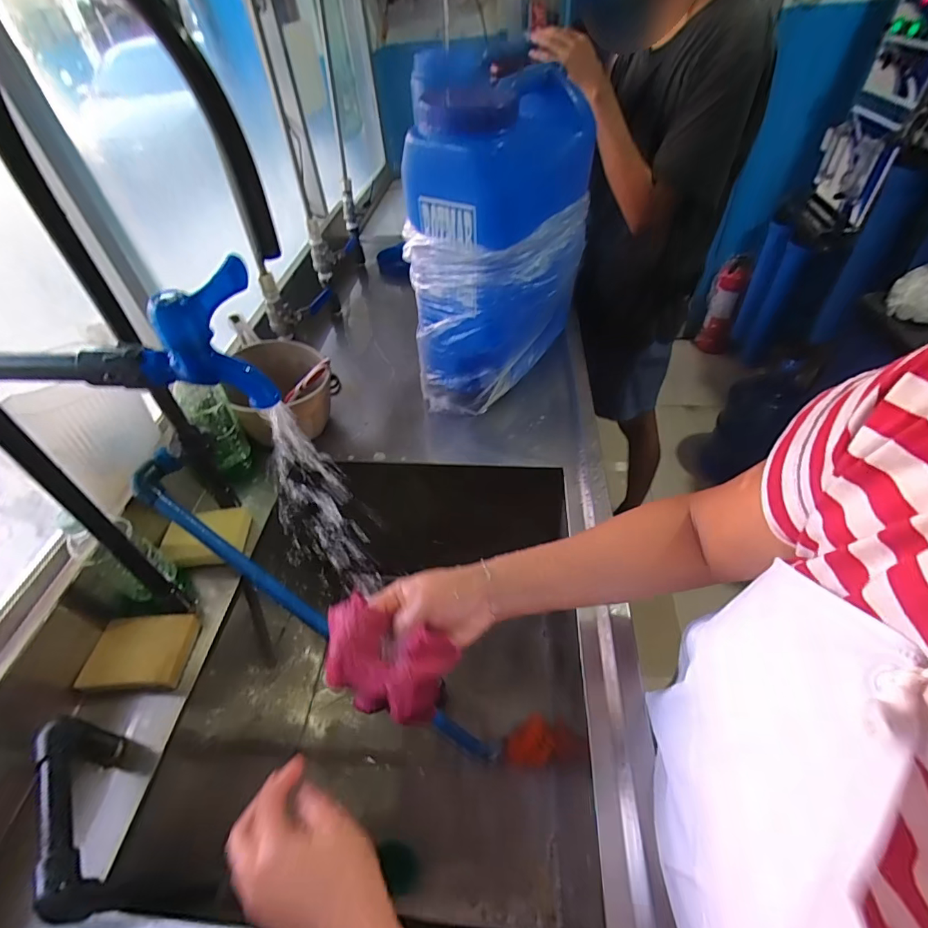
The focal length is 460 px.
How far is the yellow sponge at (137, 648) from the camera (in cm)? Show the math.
Edges: (73, 687), (199, 620)
True size ≈ 15.9 cm
Size in pixels = √((199 - 73)² + (687 - 620)²) = 143 px
Depth = focal length · true size / size in pixels = 460 · 15.9 / 143 = 51.1 cm
